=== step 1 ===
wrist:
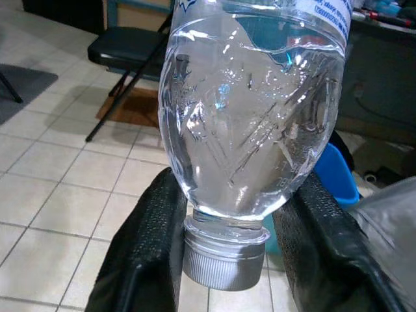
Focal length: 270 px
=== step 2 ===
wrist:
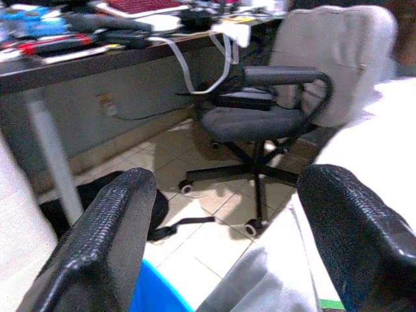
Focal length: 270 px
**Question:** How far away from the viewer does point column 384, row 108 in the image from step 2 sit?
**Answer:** roughly 0.814 meters

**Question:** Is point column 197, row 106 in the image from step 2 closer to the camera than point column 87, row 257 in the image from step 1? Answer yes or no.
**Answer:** no

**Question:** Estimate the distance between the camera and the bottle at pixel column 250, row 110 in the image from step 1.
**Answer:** roughly 0.074 meters

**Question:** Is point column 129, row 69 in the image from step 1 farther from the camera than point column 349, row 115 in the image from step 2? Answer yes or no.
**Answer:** yes

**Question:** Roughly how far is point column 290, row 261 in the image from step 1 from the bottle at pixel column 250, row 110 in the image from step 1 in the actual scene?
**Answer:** roughly 0.045 meters

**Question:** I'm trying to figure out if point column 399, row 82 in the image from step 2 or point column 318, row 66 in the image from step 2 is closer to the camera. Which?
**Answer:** point column 318, row 66 in the image from step 2

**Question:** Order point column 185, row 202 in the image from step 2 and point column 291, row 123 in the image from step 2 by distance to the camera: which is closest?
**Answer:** point column 291, row 123 in the image from step 2

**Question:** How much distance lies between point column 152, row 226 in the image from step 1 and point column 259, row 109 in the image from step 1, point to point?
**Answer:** roughly 0.042 meters

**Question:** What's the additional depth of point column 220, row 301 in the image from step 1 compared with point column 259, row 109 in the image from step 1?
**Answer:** roughly 0.692 meters

